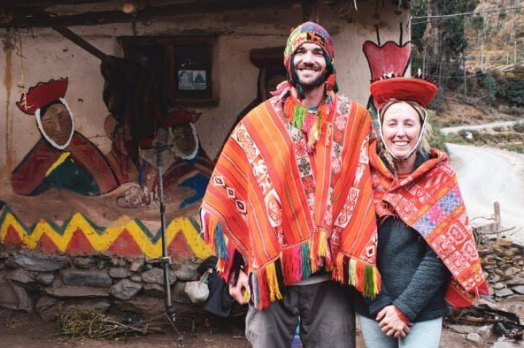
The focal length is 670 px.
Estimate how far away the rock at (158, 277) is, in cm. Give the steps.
Opposite edges: (141, 275), (176, 278)
True size ≈ 33.3 cm
Apparent size = √((176 − 141)² + (278 − 275)²) = 35 px
Distance from the camera = focal length × true size / apparent size = 670 × 33.3 / 35 = 637.5 cm
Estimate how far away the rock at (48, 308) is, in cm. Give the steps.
Opposite edges: (34, 308), (61, 308)
True size ≈ 25.9 cm
Apparent size = 61 − 34 = 27 px
Distance from the camera = focal length × true size / apparent size = 670 × 25.9 / 27 = 642.7 cm
